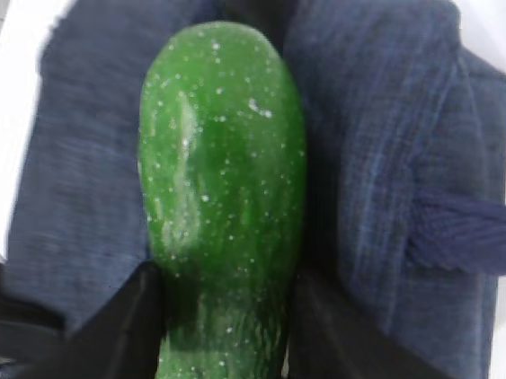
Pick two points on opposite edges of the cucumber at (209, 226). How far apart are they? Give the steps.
Real size ≈ 3.7 cm
Edge pixels: (148, 226), (302, 226)
Size in the image = 302 − 148 = 154 px
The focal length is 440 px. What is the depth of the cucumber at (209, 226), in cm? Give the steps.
Depth = focal length × real size / size in the image = 440 × 3.7 / 154 = 10.6 cm
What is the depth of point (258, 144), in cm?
9.5
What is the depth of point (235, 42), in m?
0.096
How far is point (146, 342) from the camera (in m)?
0.097
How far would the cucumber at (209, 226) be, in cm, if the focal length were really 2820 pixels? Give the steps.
Depth = focal length × real size / size in the image = 2820 × 3.7 / 154 = 67.8 cm
